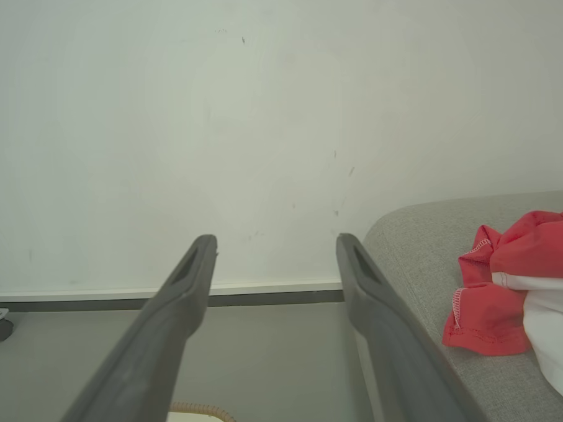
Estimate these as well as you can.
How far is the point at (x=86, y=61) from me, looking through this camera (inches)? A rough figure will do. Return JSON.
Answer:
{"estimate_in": 22}
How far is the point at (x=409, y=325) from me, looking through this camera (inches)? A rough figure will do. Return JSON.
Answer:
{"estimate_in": 3}
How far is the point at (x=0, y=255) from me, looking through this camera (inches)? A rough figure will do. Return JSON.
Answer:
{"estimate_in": 32}
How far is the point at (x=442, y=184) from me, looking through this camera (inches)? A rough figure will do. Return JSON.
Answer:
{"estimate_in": 24}
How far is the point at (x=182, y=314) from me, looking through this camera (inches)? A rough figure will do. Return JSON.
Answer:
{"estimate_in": 3}
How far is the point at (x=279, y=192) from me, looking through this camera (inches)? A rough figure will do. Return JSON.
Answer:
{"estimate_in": 25}
